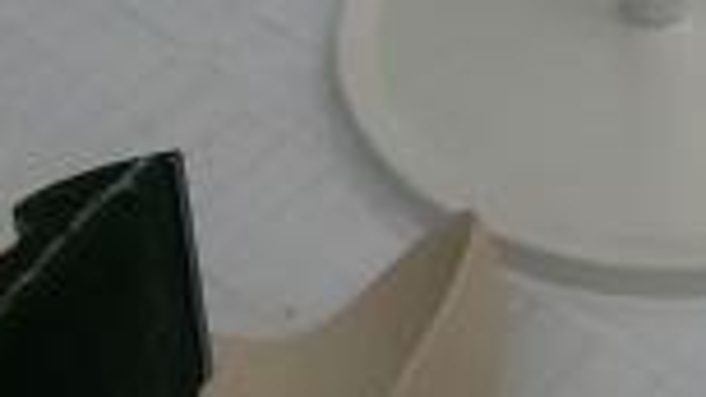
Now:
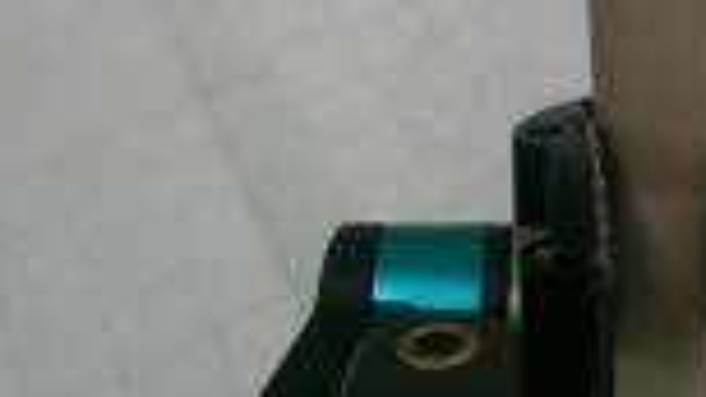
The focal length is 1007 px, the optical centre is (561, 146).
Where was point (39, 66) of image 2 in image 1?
out of view
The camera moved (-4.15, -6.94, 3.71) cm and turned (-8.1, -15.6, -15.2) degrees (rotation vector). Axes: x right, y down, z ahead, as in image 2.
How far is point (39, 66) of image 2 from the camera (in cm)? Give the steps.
Match in image 1: out of view, so can't triangulate
Depth by eye ≈ 32.1 cm
